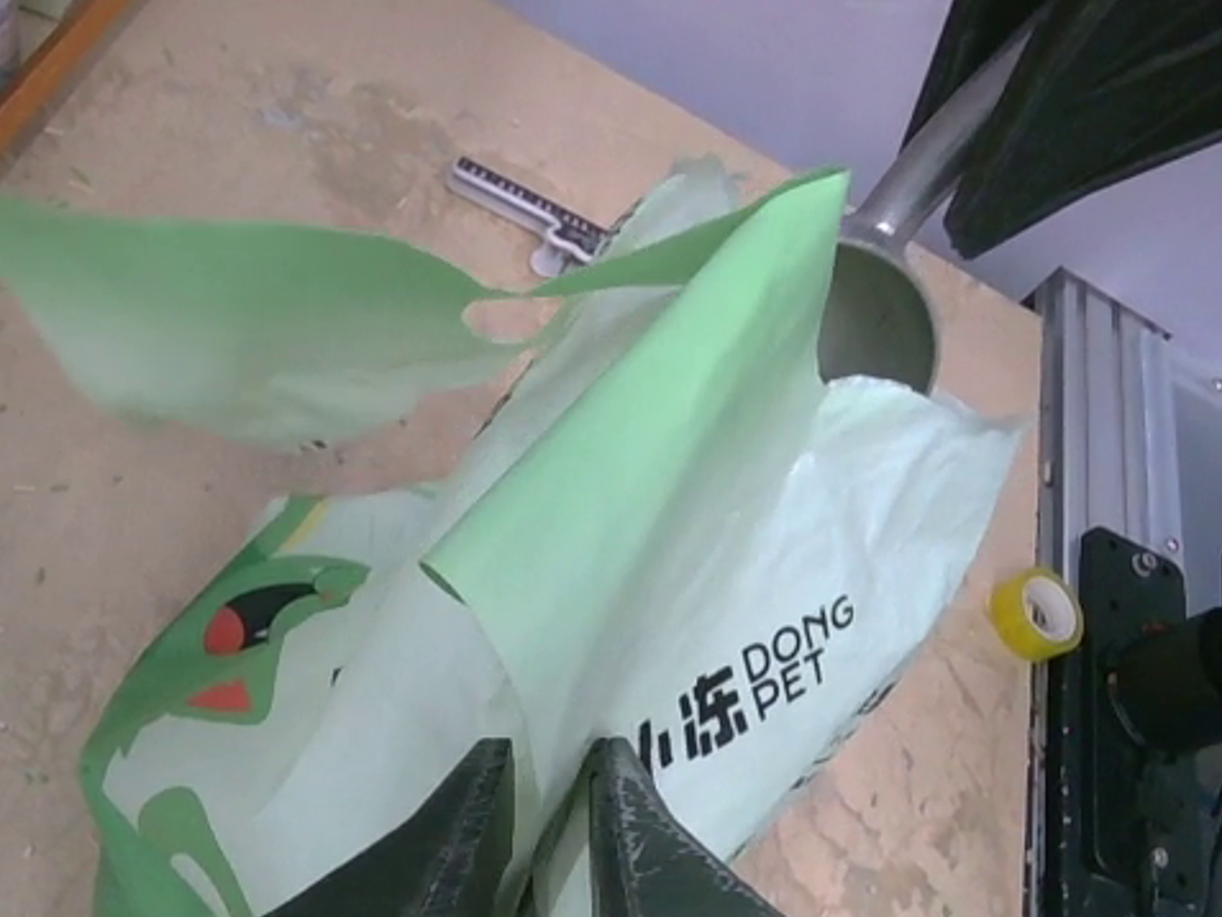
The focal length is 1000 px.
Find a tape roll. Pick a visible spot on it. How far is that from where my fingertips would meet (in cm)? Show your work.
Where the fingertips would meet: pixel (552, 760), depth ~ 14.8 cm
Tape roll: pixel (1036, 610), depth ~ 53.6 cm
Forward = object depth - fingertip depth = 53.6 - 14.8 = 38.8 cm
Right of the fingertips ~ 24.0 cm
Down from the fingertips ~ -1.5 cm
Straight-line distance = sqrt(forward**2 + right**2 + down**2) = sqrt(38.8**2 + 24.0**2 + (-1.5)**2) = 45.6 cm
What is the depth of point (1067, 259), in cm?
65.7
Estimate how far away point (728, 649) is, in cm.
17.0
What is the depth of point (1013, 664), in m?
0.516
